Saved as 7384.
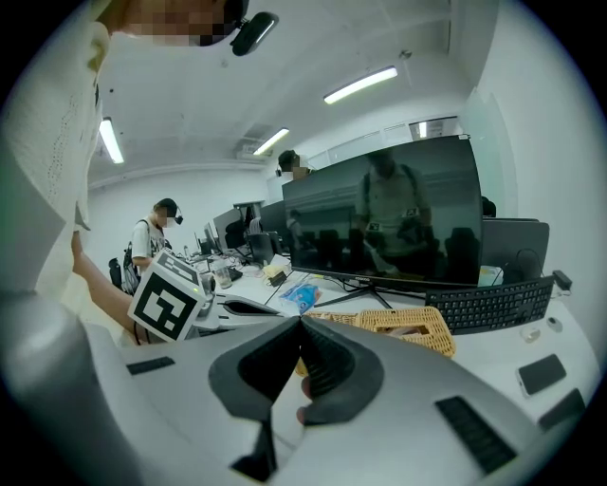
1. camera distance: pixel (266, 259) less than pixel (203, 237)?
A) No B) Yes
B
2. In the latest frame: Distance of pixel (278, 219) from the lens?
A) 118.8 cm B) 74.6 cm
A
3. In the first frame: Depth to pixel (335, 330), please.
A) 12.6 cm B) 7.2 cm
B
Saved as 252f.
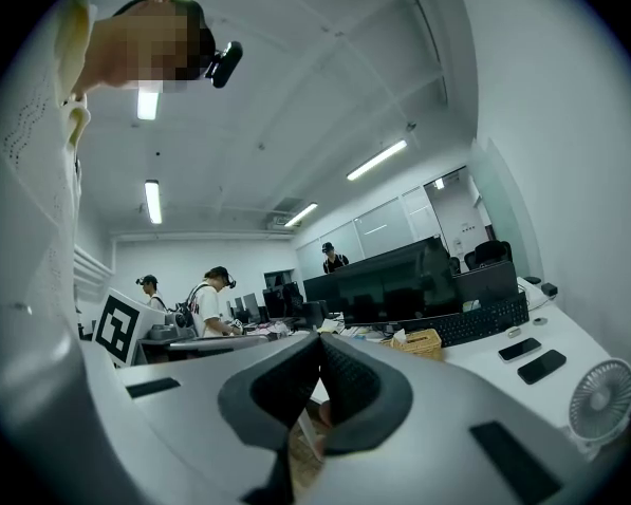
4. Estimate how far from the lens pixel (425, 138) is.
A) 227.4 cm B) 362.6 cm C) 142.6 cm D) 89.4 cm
A
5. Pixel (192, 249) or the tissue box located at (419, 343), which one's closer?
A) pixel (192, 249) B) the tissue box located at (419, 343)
B
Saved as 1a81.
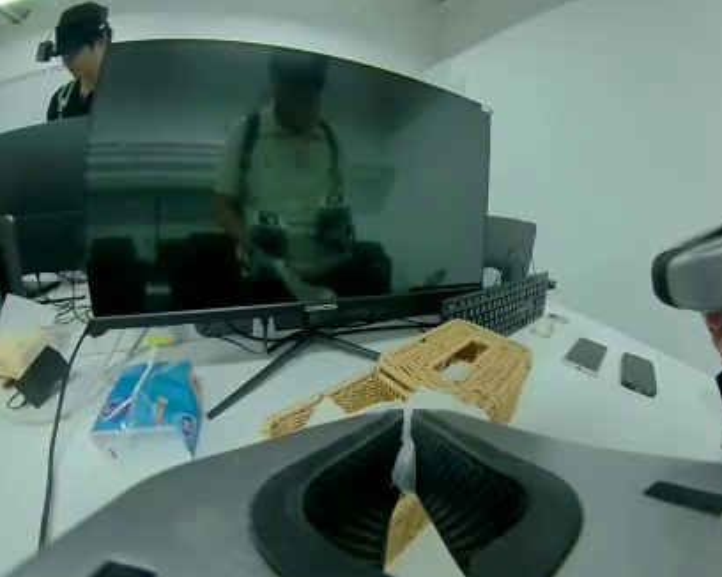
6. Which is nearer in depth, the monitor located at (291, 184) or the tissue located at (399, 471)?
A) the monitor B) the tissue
B
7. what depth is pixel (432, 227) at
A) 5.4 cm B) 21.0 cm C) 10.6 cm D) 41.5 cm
D
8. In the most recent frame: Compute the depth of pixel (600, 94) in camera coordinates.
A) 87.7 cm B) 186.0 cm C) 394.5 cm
A
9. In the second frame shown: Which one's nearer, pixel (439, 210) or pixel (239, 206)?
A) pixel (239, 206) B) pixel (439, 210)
B
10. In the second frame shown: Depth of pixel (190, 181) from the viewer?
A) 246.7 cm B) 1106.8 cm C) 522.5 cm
A
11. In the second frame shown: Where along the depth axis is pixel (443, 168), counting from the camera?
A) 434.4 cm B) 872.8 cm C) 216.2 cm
C
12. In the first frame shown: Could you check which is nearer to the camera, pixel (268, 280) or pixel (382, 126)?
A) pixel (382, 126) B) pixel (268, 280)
B
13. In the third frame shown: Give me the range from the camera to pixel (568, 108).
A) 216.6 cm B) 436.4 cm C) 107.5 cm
C
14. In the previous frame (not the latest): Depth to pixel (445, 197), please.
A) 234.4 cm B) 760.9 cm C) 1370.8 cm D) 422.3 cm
A
